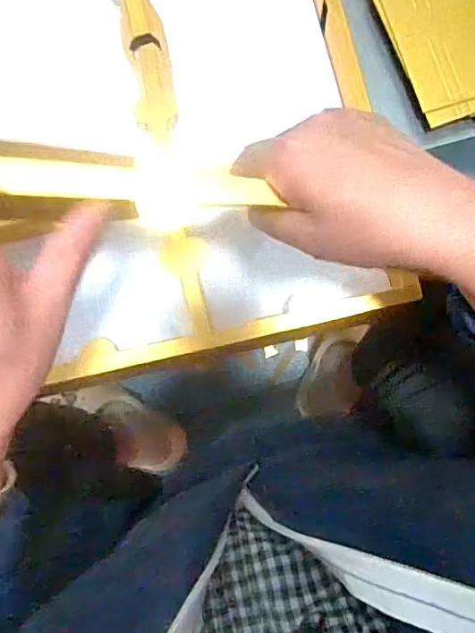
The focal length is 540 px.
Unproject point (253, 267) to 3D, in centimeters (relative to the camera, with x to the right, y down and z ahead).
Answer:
(1.8, -4.6, 52.4)

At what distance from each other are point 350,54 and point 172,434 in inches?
24.40

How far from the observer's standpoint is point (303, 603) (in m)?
0.209

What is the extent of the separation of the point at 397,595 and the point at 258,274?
38.3cm

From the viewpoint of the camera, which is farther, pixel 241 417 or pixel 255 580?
pixel 241 417

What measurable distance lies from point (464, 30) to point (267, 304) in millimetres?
373

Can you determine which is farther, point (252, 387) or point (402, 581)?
point (252, 387)

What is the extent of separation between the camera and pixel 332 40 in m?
0.547

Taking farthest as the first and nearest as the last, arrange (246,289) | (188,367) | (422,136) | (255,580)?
(188,367)
(422,136)
(246,289)
(255,580)

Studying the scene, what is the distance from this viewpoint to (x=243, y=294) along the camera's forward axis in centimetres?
52.4

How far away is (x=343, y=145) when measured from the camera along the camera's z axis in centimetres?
26.8

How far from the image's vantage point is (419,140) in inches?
23.99

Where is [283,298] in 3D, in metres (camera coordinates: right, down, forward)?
(0.046, -0.017, 0.525)

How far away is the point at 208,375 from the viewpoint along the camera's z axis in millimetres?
932

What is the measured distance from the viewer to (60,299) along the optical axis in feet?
0.875

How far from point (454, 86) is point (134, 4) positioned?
0.336m

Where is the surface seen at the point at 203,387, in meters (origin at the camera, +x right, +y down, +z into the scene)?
(-0.054, 0.123, 0.930)

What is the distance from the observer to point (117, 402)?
0.867 m

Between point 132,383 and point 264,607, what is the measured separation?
0.706 metres

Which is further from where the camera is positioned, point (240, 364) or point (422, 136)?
point (240, 364)

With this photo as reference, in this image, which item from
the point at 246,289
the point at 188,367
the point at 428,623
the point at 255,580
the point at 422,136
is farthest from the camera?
the point at 188,367

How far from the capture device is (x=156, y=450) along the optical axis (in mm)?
879

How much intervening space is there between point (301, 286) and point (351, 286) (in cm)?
4.8
